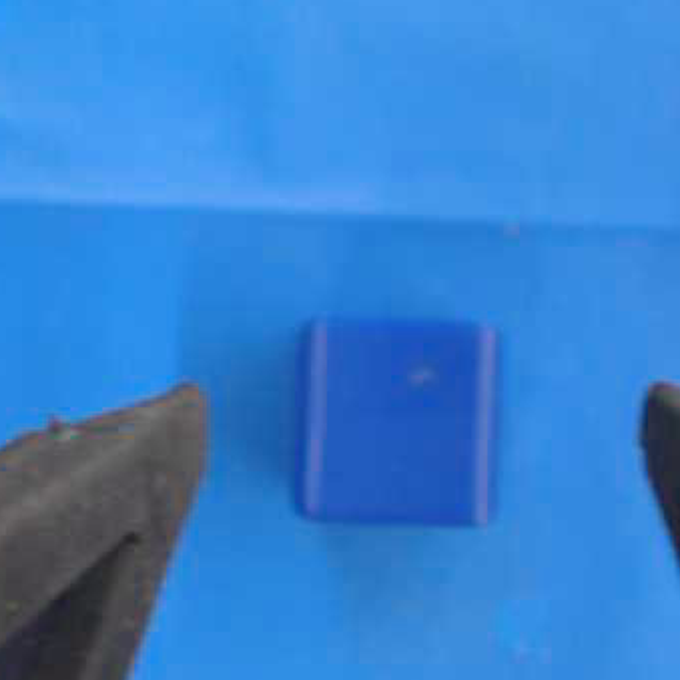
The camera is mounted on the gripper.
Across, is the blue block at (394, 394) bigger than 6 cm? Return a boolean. False
